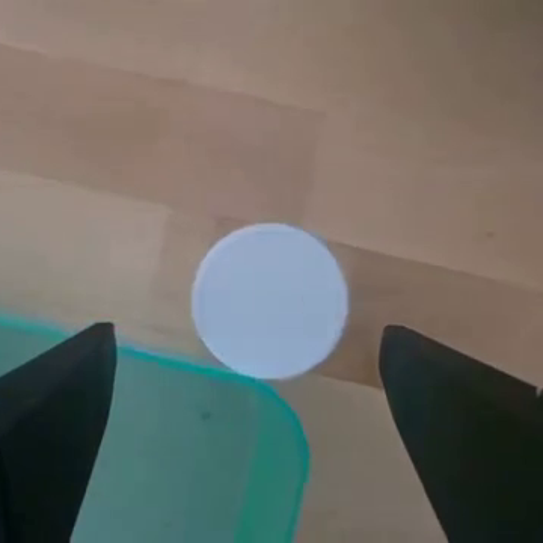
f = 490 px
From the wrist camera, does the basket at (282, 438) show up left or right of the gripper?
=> right
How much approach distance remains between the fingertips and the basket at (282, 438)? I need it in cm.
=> 4.8 cm
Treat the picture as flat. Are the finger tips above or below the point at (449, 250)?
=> below
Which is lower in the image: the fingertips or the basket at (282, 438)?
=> the basket at (282, 438)
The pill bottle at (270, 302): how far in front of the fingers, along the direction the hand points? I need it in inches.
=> 0.2 in
